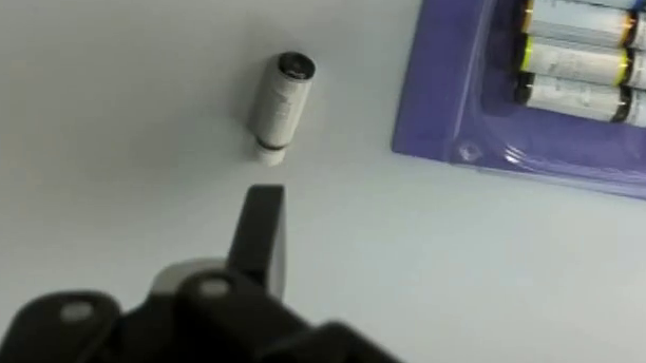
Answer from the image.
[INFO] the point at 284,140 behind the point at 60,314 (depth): 15.6 inches
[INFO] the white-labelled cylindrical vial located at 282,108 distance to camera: 18.9 inches
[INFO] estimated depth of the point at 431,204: 21.2 inches
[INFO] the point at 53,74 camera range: 20.1 inches
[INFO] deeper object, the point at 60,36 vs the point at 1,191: the point at 1,191
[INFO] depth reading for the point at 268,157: 20.7 inches
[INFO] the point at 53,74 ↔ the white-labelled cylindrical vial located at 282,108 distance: 6.2 inches
